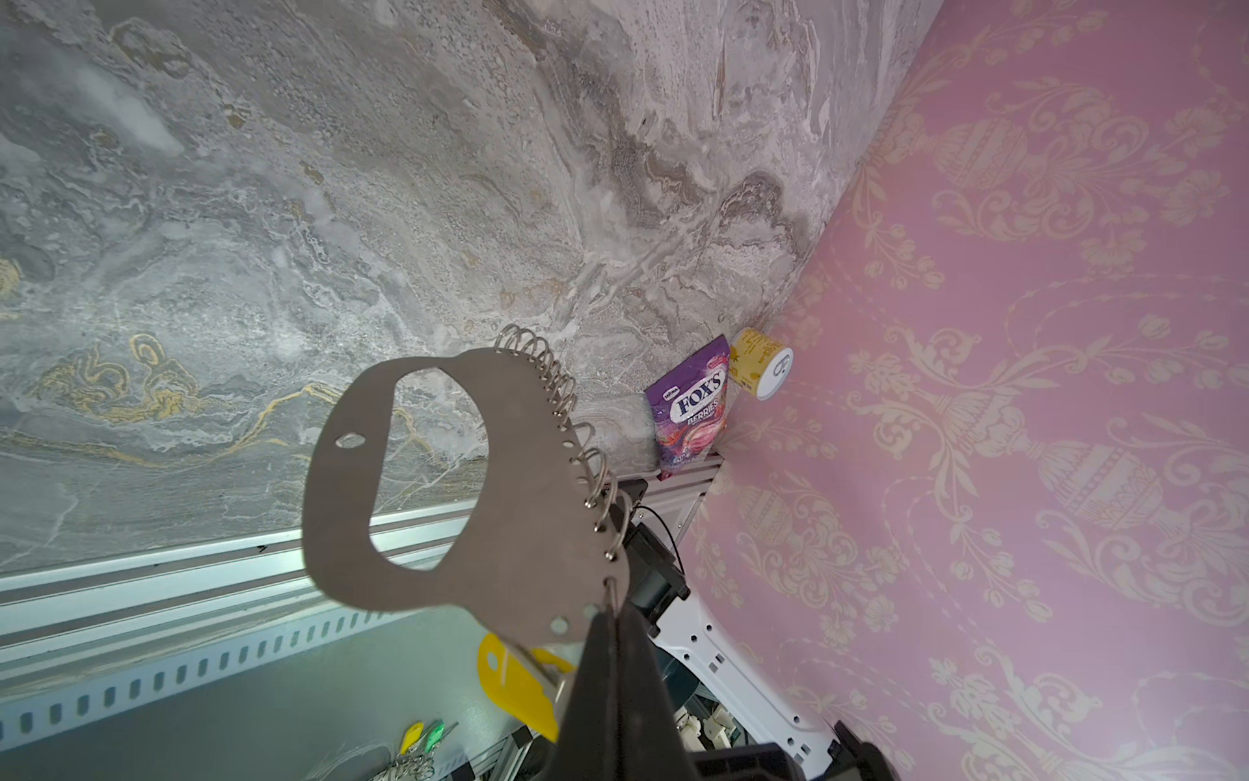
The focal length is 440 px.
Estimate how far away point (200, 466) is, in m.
0.258
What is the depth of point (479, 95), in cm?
26.0
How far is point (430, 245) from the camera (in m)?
0.283
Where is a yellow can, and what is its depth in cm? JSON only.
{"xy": [761, 359], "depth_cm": 56.6}
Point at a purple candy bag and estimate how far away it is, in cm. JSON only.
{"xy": [687, 397], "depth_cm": 54.7}
